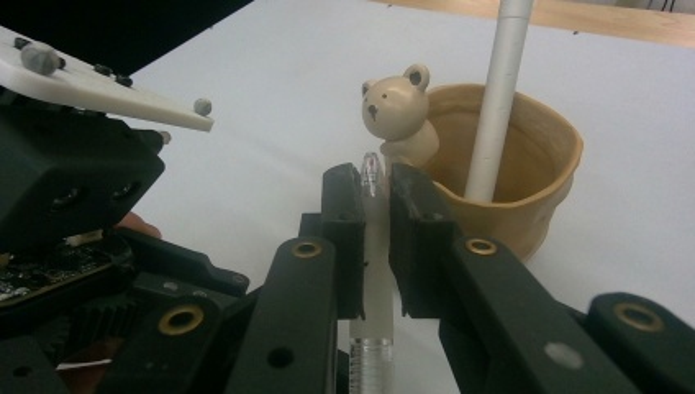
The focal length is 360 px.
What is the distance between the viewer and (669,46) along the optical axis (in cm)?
28.0

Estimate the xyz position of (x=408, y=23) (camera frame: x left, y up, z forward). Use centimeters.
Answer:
(-6.7, 18.5, 38.1)

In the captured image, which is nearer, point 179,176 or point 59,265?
point 59,265

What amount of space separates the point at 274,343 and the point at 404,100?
0.106 meters

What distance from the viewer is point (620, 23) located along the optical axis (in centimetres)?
34.8

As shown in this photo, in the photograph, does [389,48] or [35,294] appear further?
[389,48]

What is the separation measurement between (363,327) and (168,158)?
27.6cm

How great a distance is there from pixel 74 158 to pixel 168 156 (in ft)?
0.734

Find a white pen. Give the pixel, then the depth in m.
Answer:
(372, 271), 0.085 m

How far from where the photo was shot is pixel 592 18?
36.2 centimetres

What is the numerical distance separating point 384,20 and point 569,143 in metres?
0.313

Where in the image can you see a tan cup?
(525, 189)

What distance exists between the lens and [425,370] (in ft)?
0.537

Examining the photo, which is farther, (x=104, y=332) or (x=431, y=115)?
(x=431, y=115)

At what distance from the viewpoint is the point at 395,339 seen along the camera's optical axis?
0.573 feet

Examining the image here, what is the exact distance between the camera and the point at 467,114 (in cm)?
17.6

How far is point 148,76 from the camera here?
403mm

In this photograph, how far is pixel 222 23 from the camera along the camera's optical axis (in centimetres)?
46.3

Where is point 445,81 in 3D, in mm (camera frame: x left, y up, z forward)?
(-84, 99, 304)
